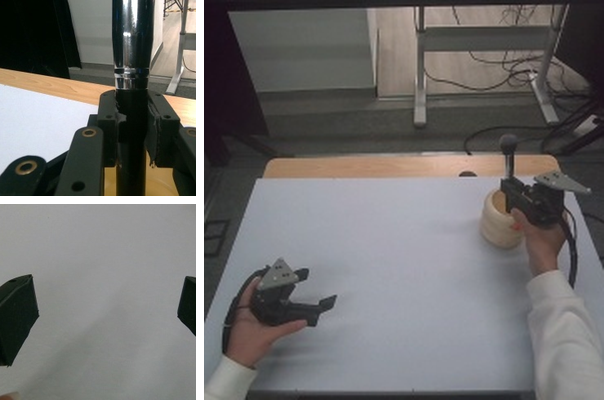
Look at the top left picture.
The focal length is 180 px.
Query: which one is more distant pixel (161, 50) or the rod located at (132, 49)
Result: pixel (161, 50)
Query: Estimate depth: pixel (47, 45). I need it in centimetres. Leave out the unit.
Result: 139.9
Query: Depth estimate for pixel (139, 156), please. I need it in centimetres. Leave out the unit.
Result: 9.5
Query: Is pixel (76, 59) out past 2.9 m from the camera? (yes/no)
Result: No
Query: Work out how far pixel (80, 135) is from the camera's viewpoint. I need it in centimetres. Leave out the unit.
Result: 7.2
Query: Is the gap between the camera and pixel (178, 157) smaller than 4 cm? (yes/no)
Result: No
